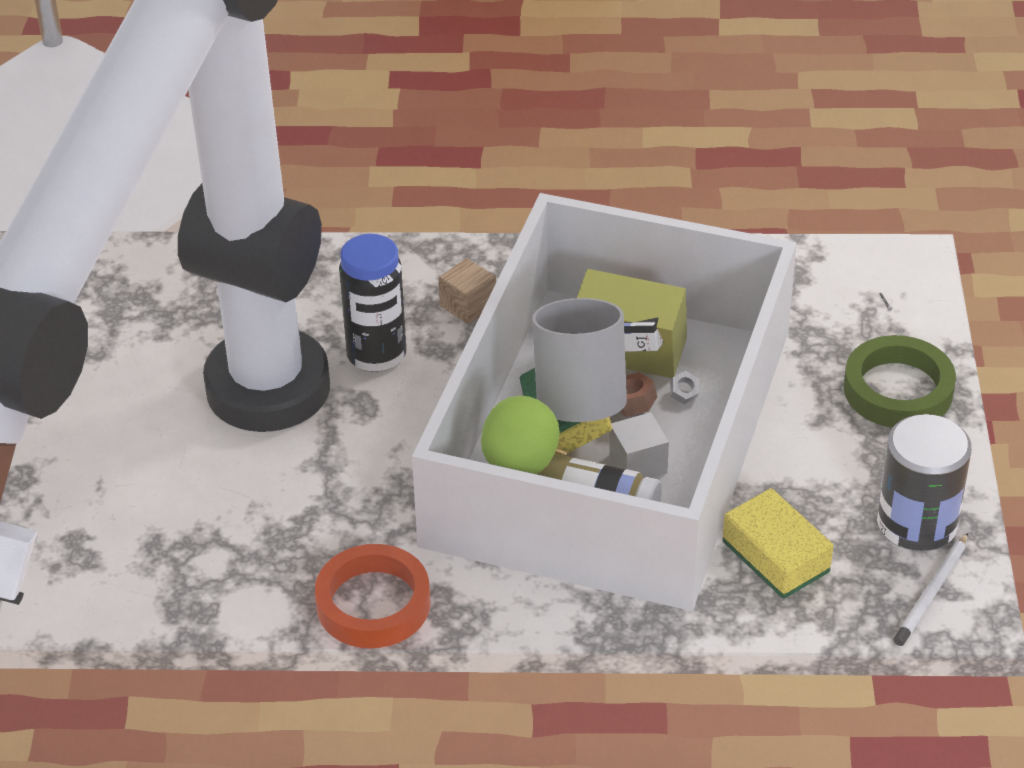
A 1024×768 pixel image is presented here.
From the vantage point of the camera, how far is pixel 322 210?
360.9cm

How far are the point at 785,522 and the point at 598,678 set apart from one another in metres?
0.896

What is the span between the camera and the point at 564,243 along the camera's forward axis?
2.319 m

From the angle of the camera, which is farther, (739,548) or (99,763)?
(99,763)

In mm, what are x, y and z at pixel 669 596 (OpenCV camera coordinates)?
(140, 189, 2061)

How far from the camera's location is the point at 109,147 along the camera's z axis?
70.99 inches

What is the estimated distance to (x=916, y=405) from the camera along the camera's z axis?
2.213m

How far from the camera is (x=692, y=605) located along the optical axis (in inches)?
81.07

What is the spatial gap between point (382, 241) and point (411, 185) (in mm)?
1438

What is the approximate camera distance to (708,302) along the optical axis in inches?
91.07

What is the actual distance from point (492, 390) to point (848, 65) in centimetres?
181.0

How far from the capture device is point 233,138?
2.008 meters

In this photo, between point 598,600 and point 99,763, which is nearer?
point 598,600

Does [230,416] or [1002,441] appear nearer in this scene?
[230,416]

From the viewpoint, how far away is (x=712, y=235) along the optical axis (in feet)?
7.388

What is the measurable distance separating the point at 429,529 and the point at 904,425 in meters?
0.438

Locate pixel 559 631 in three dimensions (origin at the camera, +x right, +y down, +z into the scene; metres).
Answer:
(0.042, 0.219, 2.050)
